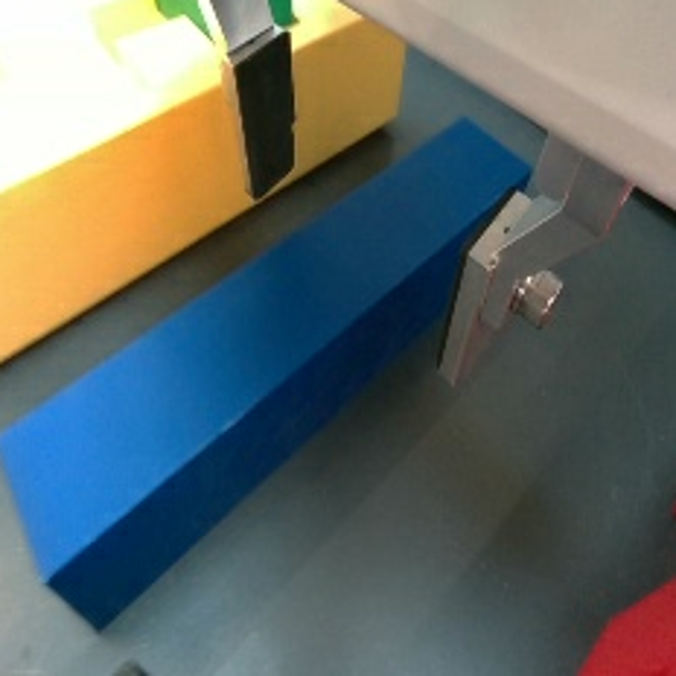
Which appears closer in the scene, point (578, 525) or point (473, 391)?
point (578, 525)

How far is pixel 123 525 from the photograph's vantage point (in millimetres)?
112

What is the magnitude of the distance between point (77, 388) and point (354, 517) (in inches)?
3.53

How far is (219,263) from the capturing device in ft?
0.668

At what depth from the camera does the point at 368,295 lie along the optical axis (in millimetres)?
150

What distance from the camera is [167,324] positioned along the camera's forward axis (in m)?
0.139

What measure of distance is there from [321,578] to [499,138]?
215 mm

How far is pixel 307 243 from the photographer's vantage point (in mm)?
160

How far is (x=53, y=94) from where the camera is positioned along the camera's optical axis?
6.58 inches

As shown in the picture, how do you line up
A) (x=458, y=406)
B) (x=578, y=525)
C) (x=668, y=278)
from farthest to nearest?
(x=668, y=278), (x=458, y=406), (x=578, y=525)

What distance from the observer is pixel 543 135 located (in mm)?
271

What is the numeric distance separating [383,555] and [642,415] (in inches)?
4.49

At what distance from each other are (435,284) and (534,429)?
0.056 metres

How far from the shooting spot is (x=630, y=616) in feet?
0.419

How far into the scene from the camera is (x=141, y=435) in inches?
4.74

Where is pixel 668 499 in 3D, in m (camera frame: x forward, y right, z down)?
(0.162, 0.118, 0.043)

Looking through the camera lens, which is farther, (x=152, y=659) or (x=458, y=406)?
(x=458, y=406)

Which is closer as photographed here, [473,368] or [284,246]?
[284,246]

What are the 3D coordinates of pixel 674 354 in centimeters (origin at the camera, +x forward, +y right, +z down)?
(19.5, 14.4, 0.5)

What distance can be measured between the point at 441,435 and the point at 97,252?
14.2 centimetres

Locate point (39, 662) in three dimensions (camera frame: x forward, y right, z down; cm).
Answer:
(12.5, -8.5, 6.9)

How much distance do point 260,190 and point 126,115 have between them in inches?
2.03

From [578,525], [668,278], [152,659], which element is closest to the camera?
[152,659]
